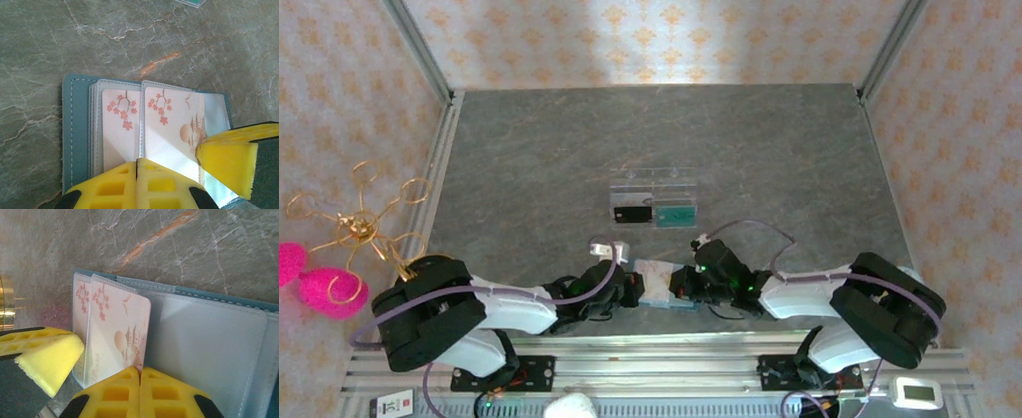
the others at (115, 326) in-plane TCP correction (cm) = left 1.5; up 2.2
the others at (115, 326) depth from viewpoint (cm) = 9.9
